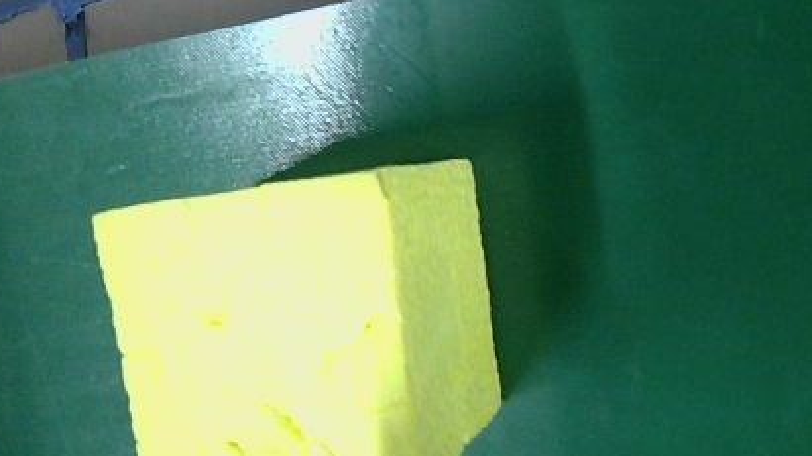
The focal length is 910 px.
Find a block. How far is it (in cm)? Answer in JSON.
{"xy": [301, 331], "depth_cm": 16.2}
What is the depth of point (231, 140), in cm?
23.0
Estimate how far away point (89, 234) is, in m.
0.245
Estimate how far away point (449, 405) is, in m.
0.177
